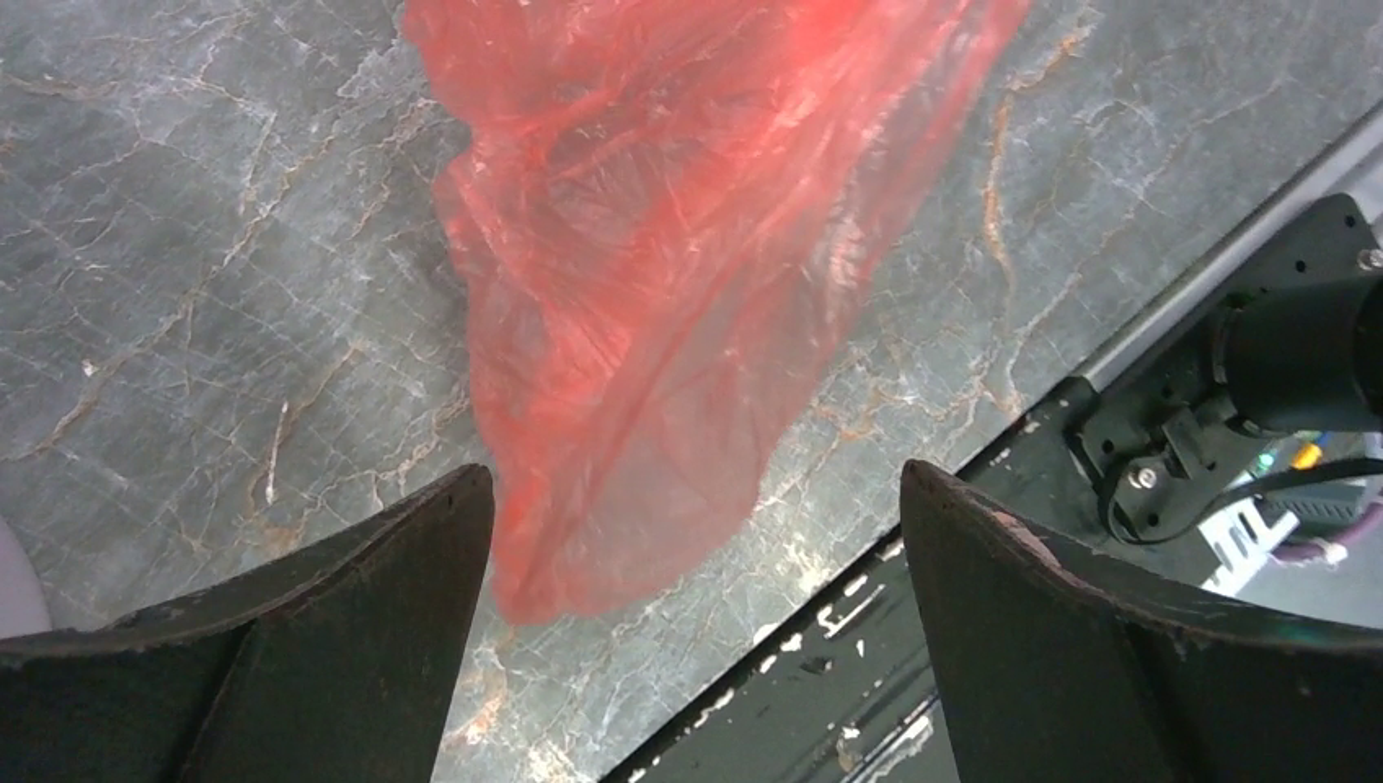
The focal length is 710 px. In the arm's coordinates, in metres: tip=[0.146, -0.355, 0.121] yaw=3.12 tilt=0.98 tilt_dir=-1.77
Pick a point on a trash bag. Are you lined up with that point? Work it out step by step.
Trash bag: pixel (684, 186)
Where the gripper would land if it went straight down: (621, 467)
Error right in the image ≈ 0.023 m
Error up in the image ≈ 0.106 m
Image right, in the arm's axes = (cos(yaw), sin(yaw)) = (cos(3.12), sin(3.12)) = (-1.000, 0.022)
Image up, in the arm's axes = (-sin(yaw), cos(yaw)) = (-0.022, -1.000)
Move = error right * image right + error up * image up = 0.023 * (-1.000, 0.022) + 0.106 * (-0.022, -1.000) = (-0.025, -0.105) m
Target = tip + move = (0.146, -0.355) + (-0.025, -0.105) = (0.121, -0.460) m
Length of the move = sqrt((-0.025)^2 + (-0.105)^2) = 0.108 m
Lined up (within 0.02 m)? 0.108 >= 0.02, so no
